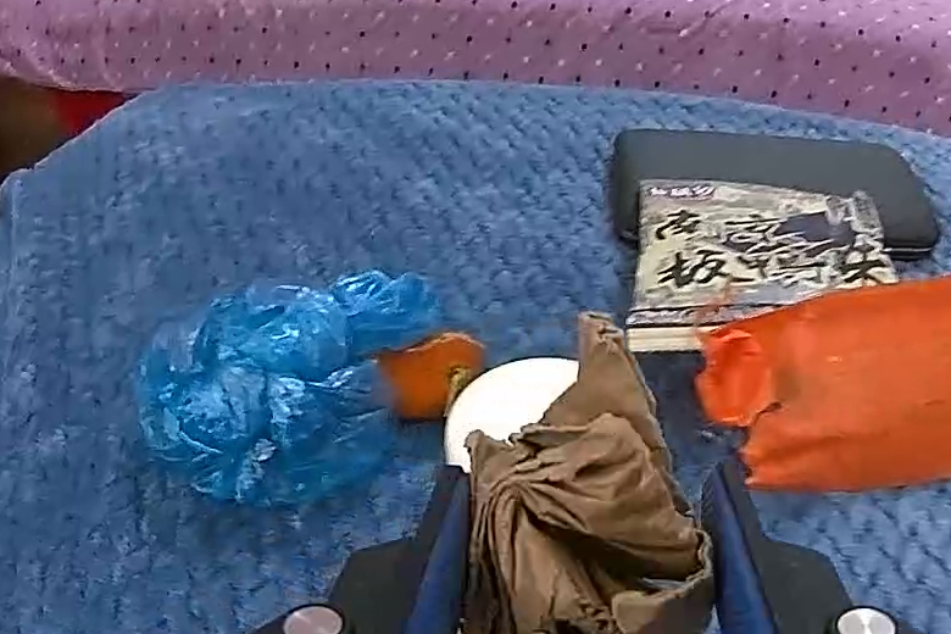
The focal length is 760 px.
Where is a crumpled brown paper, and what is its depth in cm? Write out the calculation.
Location: (582, 557)
Endpoints: (469, 506), (692, 515)
Span in the image = sqrt((692 - 469)**2 + (515 - 506)**2) = 223 px
Actual span ~ 3.1 cm
Depth = focal length * actual span / span in the image = 760 * 3.1 / 223 = 10.6 cm
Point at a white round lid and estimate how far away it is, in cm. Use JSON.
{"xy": [493, 395], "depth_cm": 22.4}
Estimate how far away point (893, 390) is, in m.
0.215
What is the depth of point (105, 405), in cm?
22.3
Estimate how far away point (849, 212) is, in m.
0.260
